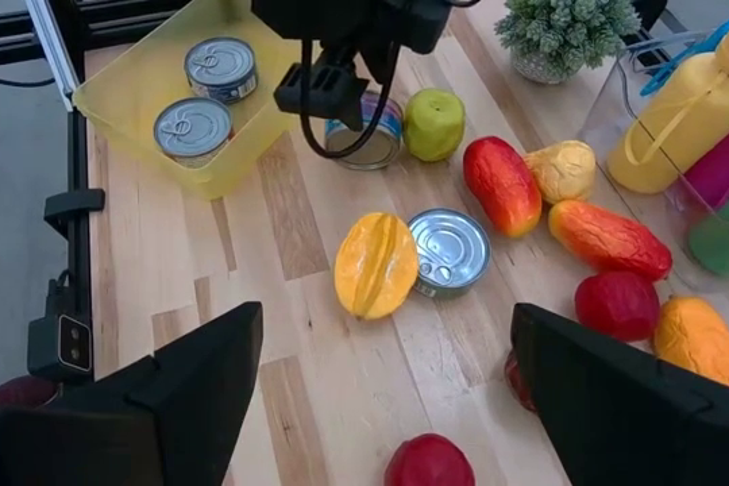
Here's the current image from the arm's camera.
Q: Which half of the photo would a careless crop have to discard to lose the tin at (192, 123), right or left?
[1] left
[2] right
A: 1
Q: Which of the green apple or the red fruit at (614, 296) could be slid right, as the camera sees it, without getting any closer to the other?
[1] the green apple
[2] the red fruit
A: 2
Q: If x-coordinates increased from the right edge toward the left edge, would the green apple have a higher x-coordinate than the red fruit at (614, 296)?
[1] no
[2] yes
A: 2
